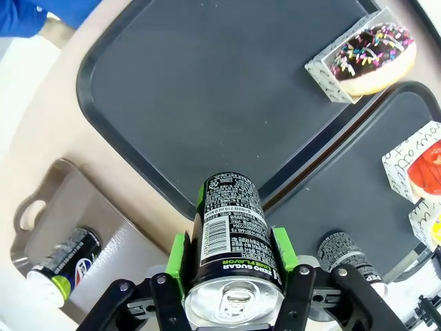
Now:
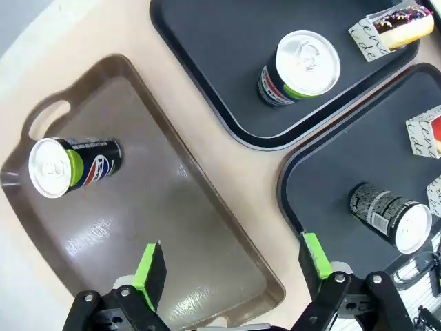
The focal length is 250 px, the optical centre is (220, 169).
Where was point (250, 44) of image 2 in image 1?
[189, 117]
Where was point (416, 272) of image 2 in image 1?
[416, 262]
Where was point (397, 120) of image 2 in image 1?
[371, 159]
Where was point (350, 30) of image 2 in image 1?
[306, 67]
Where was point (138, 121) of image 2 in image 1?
[104, 211]
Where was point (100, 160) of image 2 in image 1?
[81, 264]
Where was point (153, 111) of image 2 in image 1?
[114, 202]
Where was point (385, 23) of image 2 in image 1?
[346, 67]
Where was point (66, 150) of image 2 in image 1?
[51, 279]
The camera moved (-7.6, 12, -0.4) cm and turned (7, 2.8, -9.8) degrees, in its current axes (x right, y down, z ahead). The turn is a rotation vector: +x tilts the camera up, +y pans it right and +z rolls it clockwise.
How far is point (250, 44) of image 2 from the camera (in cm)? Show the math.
Same point in image 1: (189, 117)
Lens distortion: too large to triangulate
Depth ~ 27.3 cm
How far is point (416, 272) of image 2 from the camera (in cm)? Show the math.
Same point in image 1: (416, 262)
Lens distortion: too large to triangulate
Depth ~ 48.5 cm
